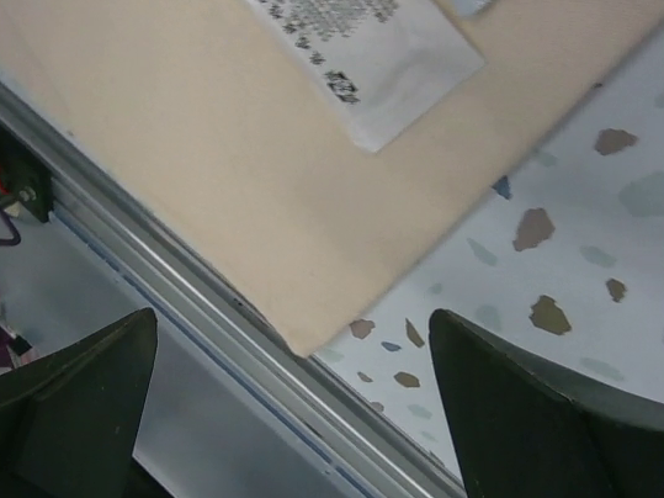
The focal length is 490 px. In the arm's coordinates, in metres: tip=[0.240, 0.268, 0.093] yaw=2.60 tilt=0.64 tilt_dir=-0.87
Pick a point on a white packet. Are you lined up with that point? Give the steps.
White packet: pixel (355, 32)
Where the gripper would land, going straight down: (405, 204)
Gap right in the picture ≈ -0.026 m
Gap up in the picture ≈ 0.064 m
Picture right, in the arm's axes = (cos(yaw), sin(yaw)) = (cos(2.60), sin(2.60)) = (-0.857, 0.516)
Picture up, in the arm's axes = (-sin(yaw), cos(yaw)) = (-0.516, -0.857)
Move = gap right × picture right + gap up × picture up = -0.026 × (-0.857, 0.516) + 0.064 × (-0.516, -0.857) = (-0.011, -0.068) m
Target = tip + move = (0.240, 0.268) + (-0.011, -0.068) = (0.229, 0.200) m
Length of the move = √((-0.011)² + (-0.068)²) = 0.069 m
Lined up (within 0.02 m)? 0.069 ≥ 0.02, so no
